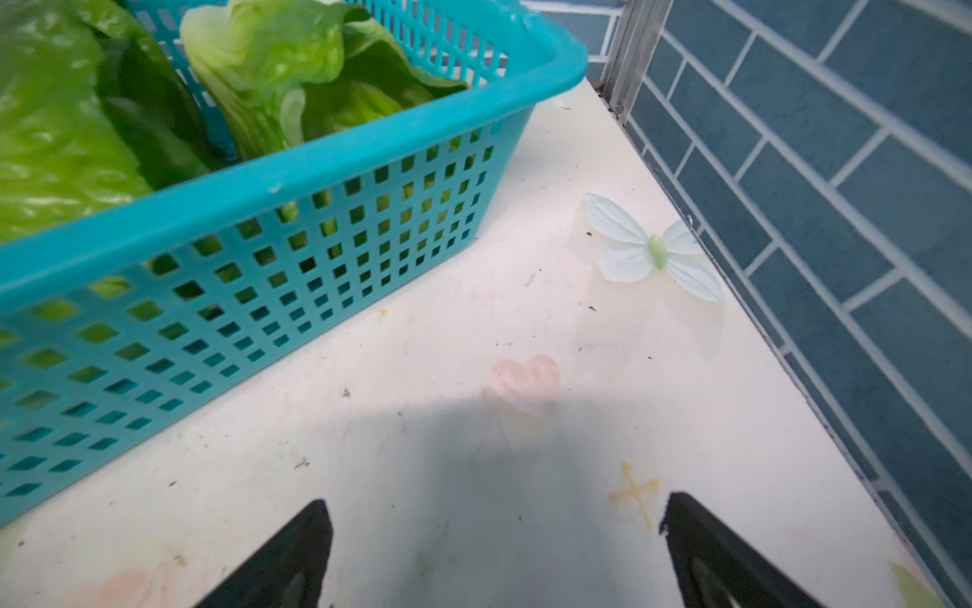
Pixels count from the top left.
Input: How far is the teal basket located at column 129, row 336 from the end effector fingertips in centimetres?
Output: 11.5
